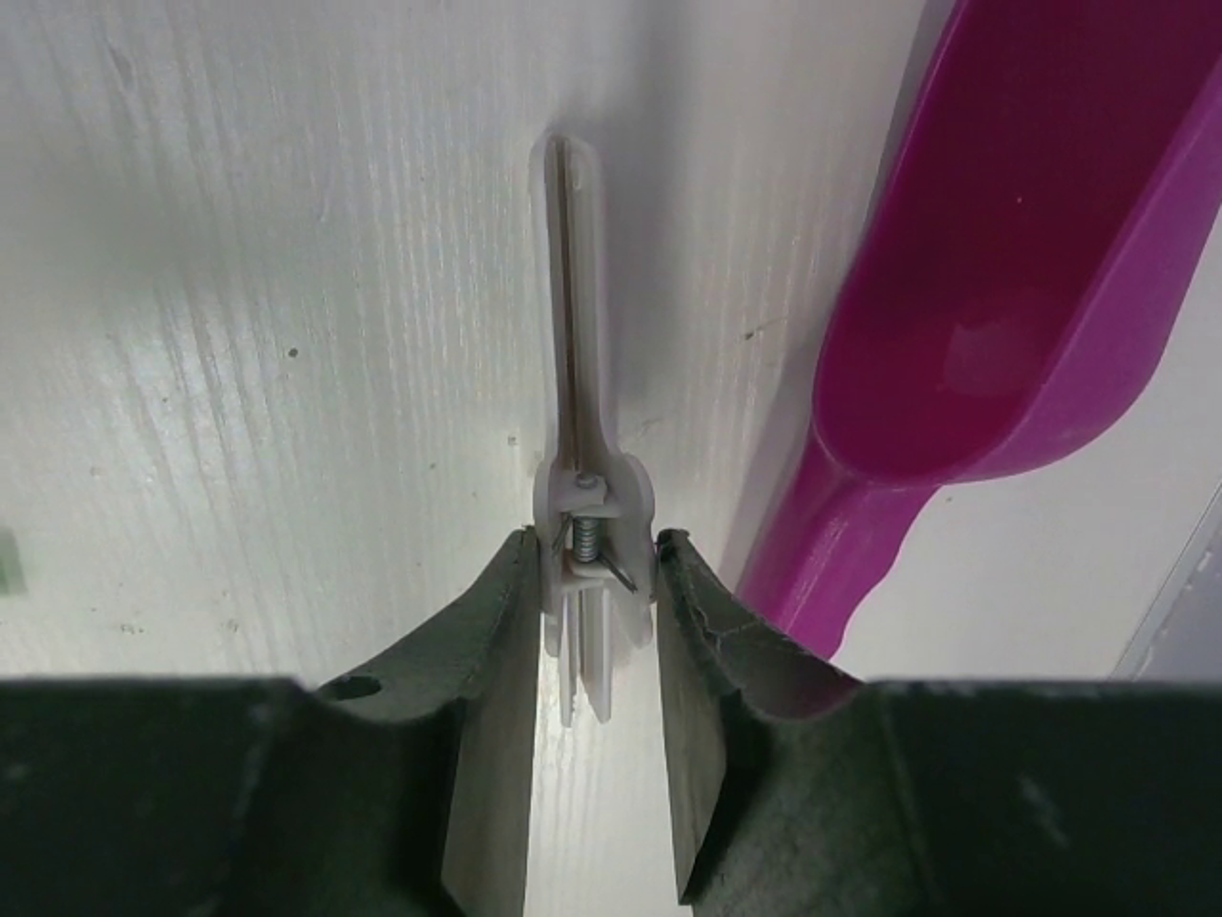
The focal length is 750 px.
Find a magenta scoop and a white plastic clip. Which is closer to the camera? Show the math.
Magenta scoop: at (1007, 306), depth ≈ 12.6 cm
White plastic clip: at (592, 488), depth ≈ 14.7 cm
Comparison: 12.6 < 14.7
Closer to the camera: magenta scoop
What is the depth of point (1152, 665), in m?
0.258
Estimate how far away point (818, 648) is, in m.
0.181
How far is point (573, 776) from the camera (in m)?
0.241
